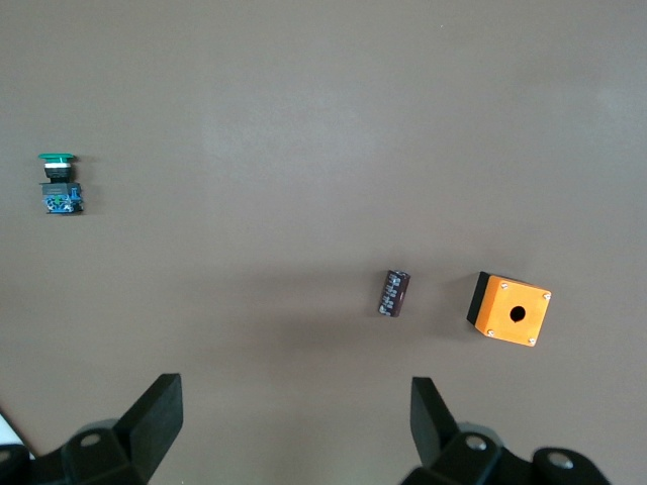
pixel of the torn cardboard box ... Not in the image.
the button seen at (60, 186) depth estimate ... 508mm.
